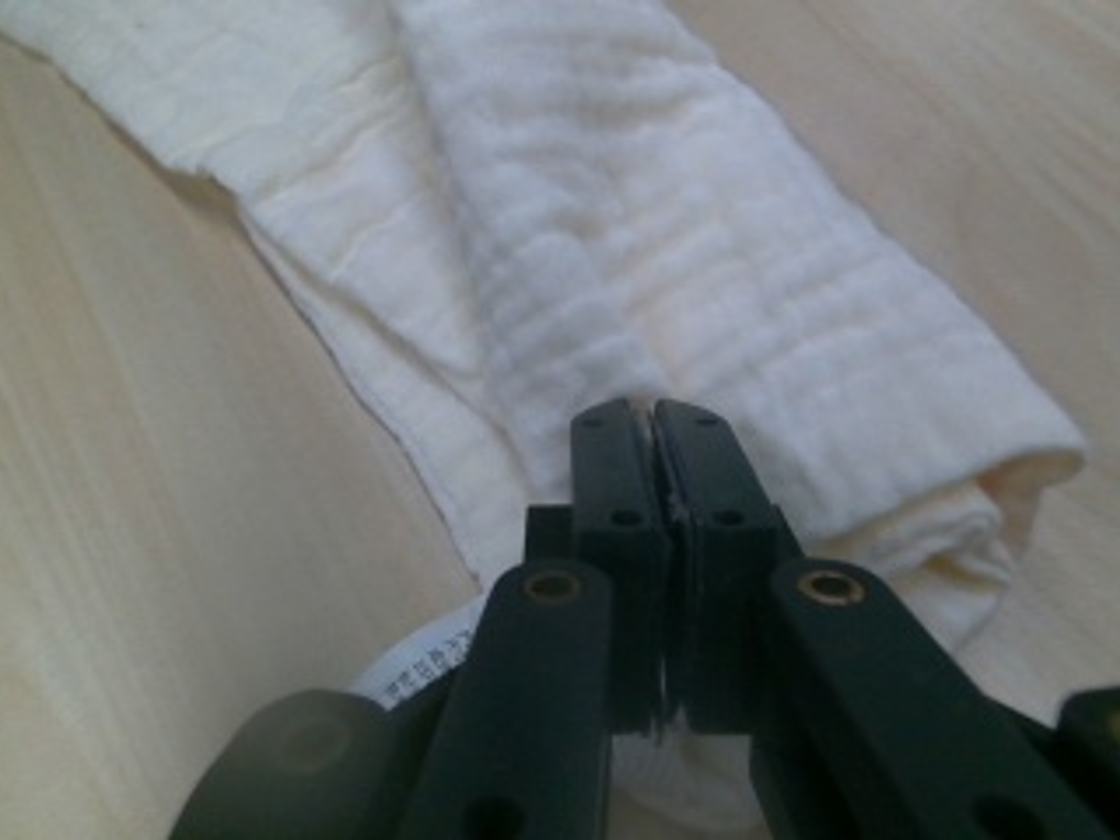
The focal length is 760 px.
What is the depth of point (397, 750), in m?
0.056
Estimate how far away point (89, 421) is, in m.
0.138
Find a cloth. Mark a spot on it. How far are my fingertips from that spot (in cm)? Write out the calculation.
Where the fingertips would meet: at (636, 463), depth: about 11.2 cm
Cloth: at (558, 236), depth: about 11.8 cm
Ahead = object depth - fingertip depth = 11.8 - 11.2 = 0.6 cm
Right of the fingertips: about -1.2 cm
Down from the fingertips: about -3.5 cm
Straight-line distance = sqrt(ahead^2 + right^2 + down^2) = sqrt(0.6^2 + (-1.2)^2 + (-3.5)^2) = 3.7 cm
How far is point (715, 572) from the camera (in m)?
0.073
